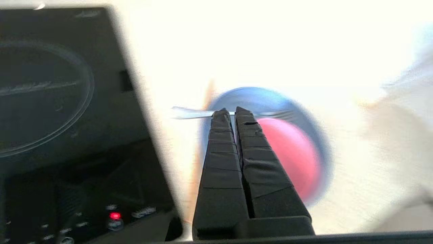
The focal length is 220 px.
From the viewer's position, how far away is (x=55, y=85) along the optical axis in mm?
313

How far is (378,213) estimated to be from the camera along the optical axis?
31.5cm

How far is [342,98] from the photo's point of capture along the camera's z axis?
43.4 cm

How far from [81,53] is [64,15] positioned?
0.342 ft

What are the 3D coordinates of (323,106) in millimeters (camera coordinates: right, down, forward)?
(201, -34, 408)

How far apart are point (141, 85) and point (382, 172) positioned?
416mm

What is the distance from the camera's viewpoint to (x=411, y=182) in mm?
361

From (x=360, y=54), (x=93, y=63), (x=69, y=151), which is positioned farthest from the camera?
(x=360, y=54)

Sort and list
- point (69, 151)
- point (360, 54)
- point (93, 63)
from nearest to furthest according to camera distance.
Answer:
point (69, 151) → point (93, 63) → point (360, 54)

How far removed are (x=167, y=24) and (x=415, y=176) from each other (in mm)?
526

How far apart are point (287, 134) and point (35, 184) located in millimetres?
306

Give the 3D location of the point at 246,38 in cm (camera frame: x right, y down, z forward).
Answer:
(6.7, -18.4, 47.1)

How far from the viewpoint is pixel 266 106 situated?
35.4 centimetres

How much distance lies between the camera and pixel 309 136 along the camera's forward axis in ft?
1.098

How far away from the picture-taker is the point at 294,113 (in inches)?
13.87

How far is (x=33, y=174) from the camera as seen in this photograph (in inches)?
9.82

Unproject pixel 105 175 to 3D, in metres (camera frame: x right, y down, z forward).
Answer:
(-0.132, 0.061, 0.264)

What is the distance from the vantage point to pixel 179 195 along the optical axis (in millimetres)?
268

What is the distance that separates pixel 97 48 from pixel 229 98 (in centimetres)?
23.5

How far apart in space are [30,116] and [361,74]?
0.564 meters

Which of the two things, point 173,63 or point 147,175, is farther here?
point 173,63

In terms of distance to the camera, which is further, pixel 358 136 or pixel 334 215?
pixel 358 136

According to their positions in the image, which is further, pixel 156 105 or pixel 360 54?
pixel 360 54
